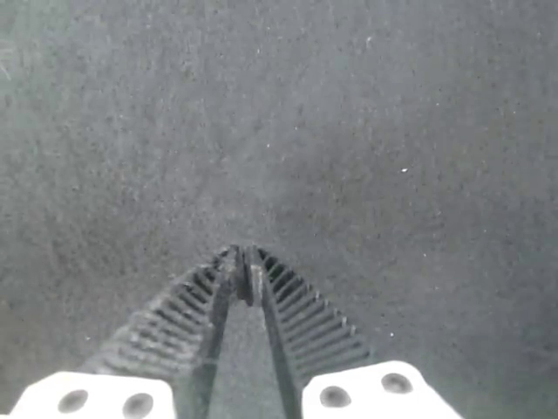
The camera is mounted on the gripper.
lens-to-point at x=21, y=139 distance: 15 cm.
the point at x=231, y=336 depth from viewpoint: 15 cm.
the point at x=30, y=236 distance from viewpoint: 15 cm.
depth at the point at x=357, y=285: 15 cm.
